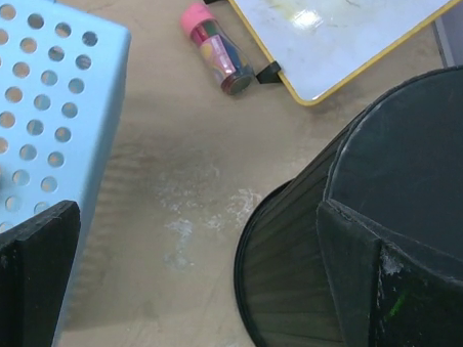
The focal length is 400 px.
Determine the physical width of the pink-capped bottle. [millimeters] Use a full sentence.
The width across the pink-capped bottle works out to 39 mm.
The pink-capped bottle — real length in millimeters? Use a full sentence.
The span of the pink-capped bottle along its longest direction is 126 mm.
Estimate the camera's range to the pink-capped bottle. [millimeters] Use a full sentence.
The distance from the camera to the pink-capped bottle is 481 mm.
